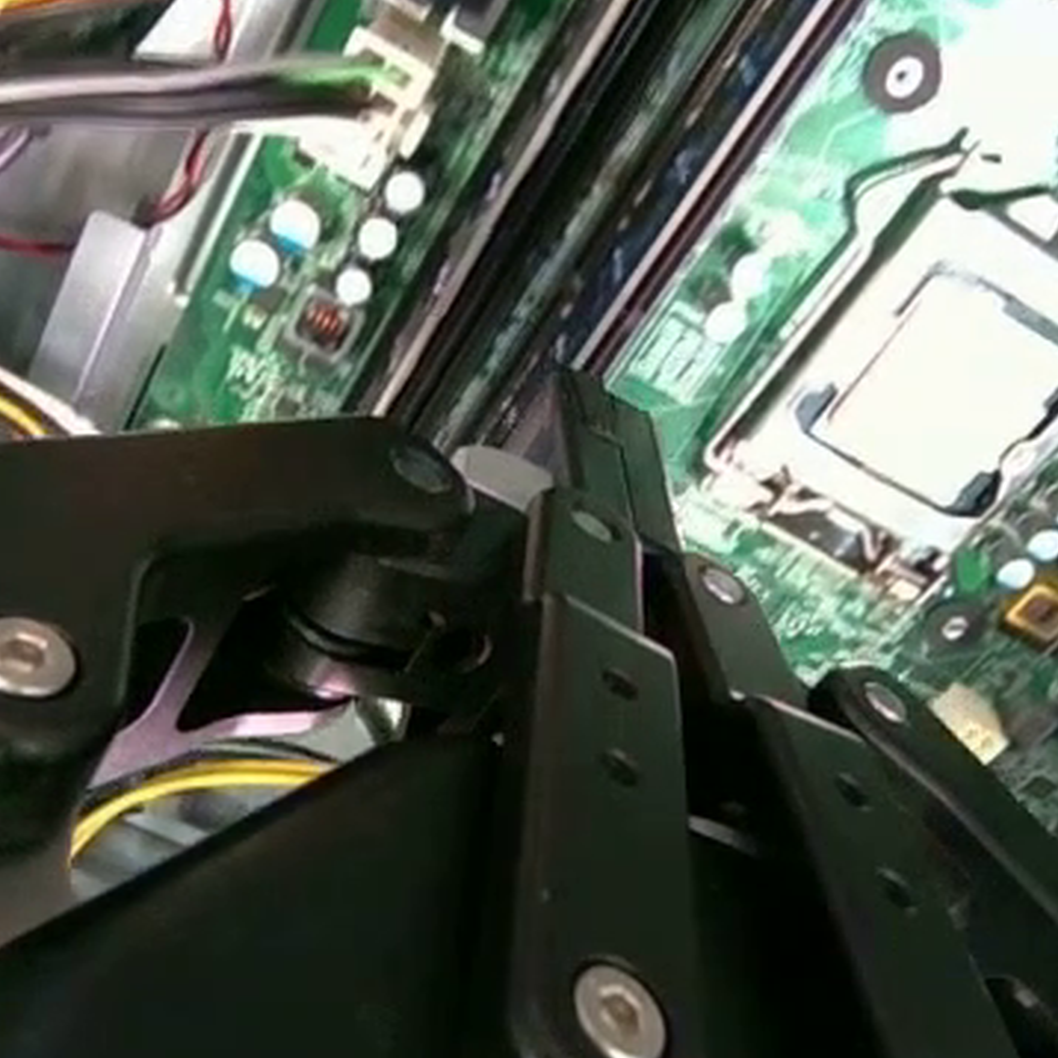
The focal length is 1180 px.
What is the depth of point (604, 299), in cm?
19.0
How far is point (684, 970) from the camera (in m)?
0.067
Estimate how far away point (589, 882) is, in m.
0.070
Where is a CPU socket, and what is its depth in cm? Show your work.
Position in the image: (958, 338)
Edge pixels: (785, 532), (1051, 243)
Size in pixels = sqrt((1051 - 785)**2 + (532 - 243)**2) = 393 px
True size ~ 6.6 cm
Depth = focal length * true size / size in pixels = 1180 * 6.6 / 393 = 19.8 cm
